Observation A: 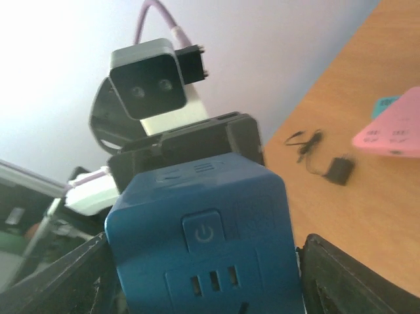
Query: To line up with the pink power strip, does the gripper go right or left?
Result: right
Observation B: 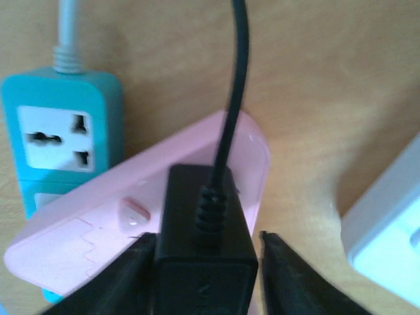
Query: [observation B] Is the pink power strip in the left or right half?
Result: left
